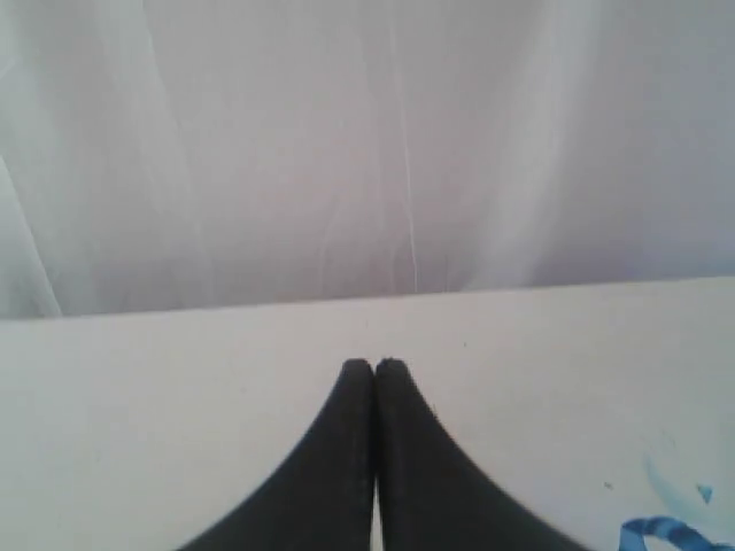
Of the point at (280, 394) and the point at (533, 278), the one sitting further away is the point at (533, 278).
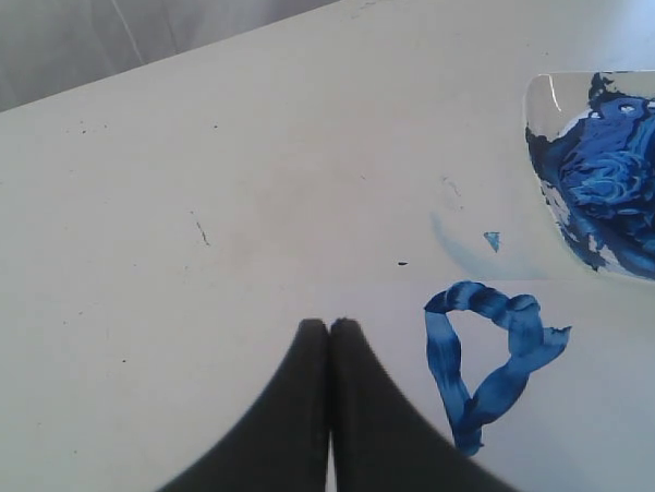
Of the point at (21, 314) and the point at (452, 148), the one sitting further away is the point at (452, 148).
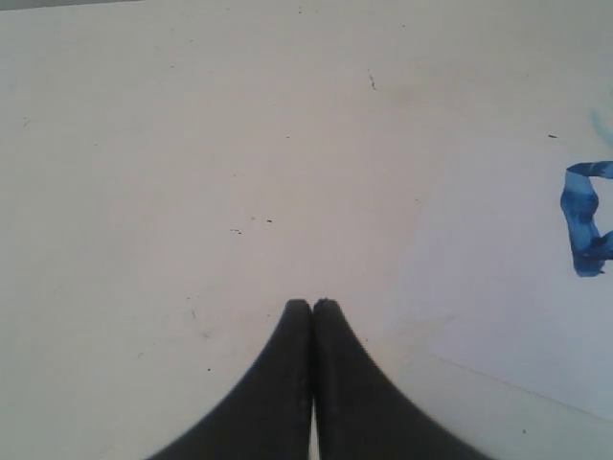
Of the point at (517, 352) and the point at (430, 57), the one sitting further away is the point at (430, 57).
